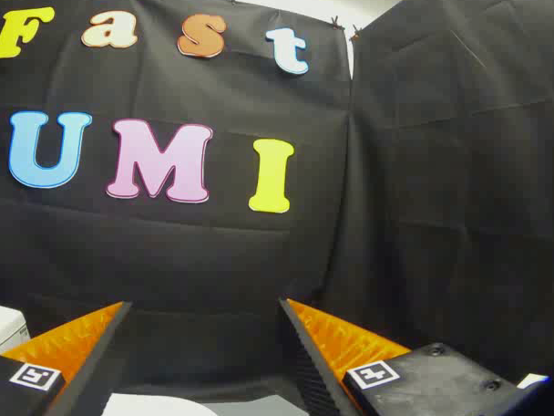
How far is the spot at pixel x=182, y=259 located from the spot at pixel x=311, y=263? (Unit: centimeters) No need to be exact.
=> The distance is about 50 centimeters.
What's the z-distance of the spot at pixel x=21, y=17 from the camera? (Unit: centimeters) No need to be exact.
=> About 63 centimeters.
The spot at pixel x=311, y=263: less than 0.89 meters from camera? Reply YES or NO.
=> NO.
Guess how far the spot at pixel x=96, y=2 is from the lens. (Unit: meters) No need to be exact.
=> It's roughly 0.79 meters from the lens.
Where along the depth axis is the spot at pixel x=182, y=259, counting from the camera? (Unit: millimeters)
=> About 983 millimeters.
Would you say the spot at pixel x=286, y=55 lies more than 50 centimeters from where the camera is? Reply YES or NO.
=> YES.
